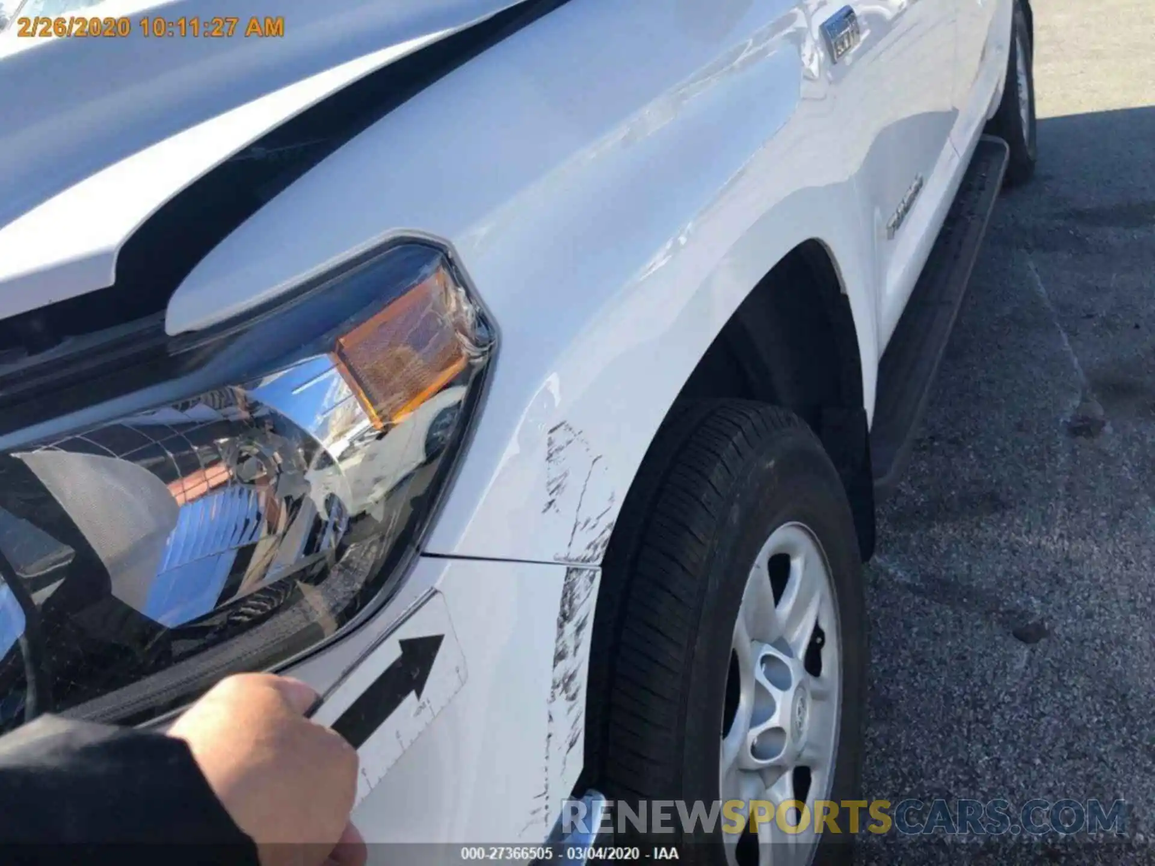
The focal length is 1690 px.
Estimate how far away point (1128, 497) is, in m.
2.60
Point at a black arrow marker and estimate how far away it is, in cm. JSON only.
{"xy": [390, 690], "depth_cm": 127.4}
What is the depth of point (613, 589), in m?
1.57
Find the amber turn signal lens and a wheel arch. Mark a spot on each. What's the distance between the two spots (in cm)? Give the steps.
Amber turn signal lens: at (408, 349), depth ≈ 132.5 cm
Wheel arch: at (778, 372), depth ≈ 194.9 cm
Difference in the image plane ≈ 36.4 cm
Depth difference = 194.9 - 132.5 = 62.4 cm
Total distance = √(difference in the image plane² + depth difference²) = √(36.4² + 62.4²) = 72.2 cm
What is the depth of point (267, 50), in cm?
148.3
